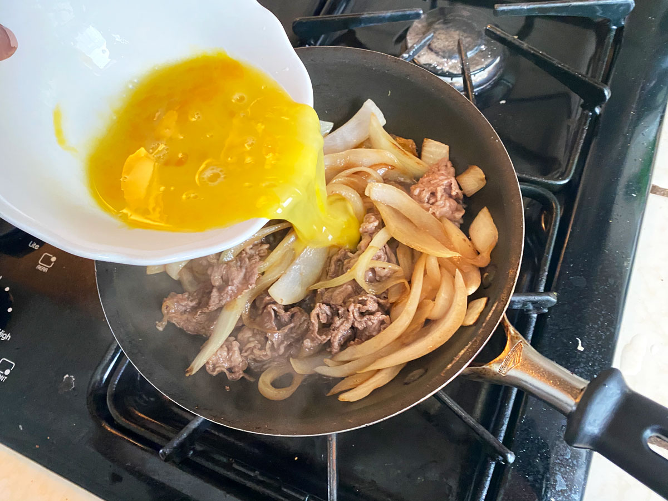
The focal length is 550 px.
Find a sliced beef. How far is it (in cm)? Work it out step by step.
Pixel: (212, 290)
Edge pixels: (159, 328), (266, 244)
Apparent span = sqrt((266 - 159)**2 + (328 - 244)**2) = 136 px
True span ~ 8.7 cm
Distance = focal length * true span / apparent span = 550 * 8.7 / 136 = 35.2 cm
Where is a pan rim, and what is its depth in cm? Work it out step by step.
Pixel: (468, 347)
Edge pixels: (275, 433), (502, 143)
Apparent span = sqrt((502 - 275)**2 + (433 - 143)**2) = 368 px
True span ~ 19.2 cm
Distance = focal length * true span / apparent span = 550 * 19.2 / 368 = 28.7 cm
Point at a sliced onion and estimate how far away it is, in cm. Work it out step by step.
Pixel: (239, 308)
Edge pixels: (186, 374), (291, 246)
Apparent span = sqrt((291 - 186)**2 + (374 - 246)**2) = 166 px
True span ~ 10.6 cm
Distance = focal length * true span / apparent span = 550 * 10.6 / 166 = 35.1 cm
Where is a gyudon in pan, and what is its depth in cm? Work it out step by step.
Pixel: (337, 284)
Edge pixels: (187, 373), (484, 183)
Apparent span = sqrt((484 - 187)**2 + (373 - 183)**2) = 353 px
True span ~ 22.3 cm
Distance = focal length * true span / apparent span = 550 * 22.3 / 353 = 34.7 cm
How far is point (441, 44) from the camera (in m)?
0.405
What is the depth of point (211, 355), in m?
0.342
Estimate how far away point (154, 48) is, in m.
0.303
